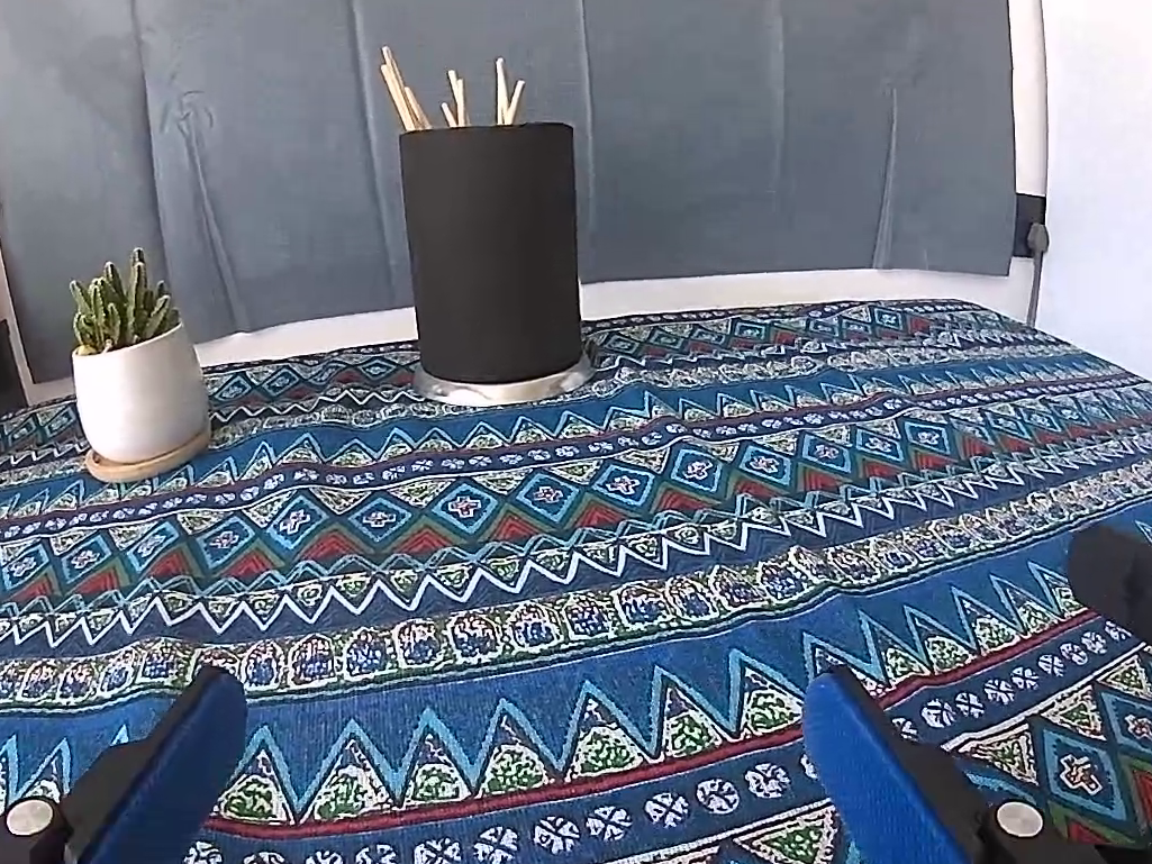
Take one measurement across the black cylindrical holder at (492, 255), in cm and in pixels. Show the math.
Actual span ≈ 9.9 cm
Edge pixels: (411, 270), (577, 258)
Span in the image = √((577 - 411)² + (270 - 258)²) = 166 px
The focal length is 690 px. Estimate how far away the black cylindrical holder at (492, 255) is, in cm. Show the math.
Distance from the camera = focal length · actual span / span in the image = 690 · 9.9 / 166 = 41.2 cm
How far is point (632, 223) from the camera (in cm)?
62.2
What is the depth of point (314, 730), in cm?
18.7
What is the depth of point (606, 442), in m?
0.354
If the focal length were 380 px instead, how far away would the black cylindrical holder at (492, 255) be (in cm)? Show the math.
Distance from the camera = focal length · actual span / span in the image = 380 · 9.9 / 166 = 22.7 cm
